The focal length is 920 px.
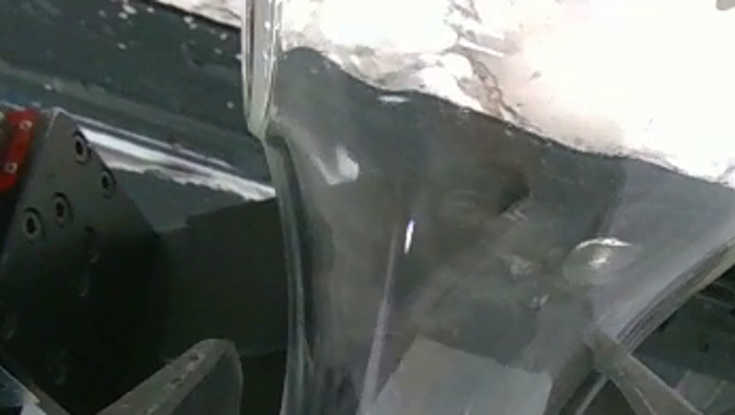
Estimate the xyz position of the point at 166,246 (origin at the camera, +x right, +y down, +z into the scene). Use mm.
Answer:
(-41, 8, 193)

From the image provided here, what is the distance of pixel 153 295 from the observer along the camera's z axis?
18.6 cm

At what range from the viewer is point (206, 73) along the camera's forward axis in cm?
32.6

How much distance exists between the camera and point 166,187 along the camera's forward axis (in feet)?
1.207

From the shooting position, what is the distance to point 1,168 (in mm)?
158

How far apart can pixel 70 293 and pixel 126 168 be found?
0.208 m

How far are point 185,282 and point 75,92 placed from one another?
0.609ft

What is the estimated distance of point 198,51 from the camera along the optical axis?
32.1cm

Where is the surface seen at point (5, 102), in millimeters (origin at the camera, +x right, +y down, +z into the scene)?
(-135, -39, 359)

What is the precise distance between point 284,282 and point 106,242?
0.035 metres

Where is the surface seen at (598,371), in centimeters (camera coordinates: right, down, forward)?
(3.3, 2.3, 12.7)

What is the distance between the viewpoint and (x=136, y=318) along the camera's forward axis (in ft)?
0.598

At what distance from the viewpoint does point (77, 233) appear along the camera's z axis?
169 mm

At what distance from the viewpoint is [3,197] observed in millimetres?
155

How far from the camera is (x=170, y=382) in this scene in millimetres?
124
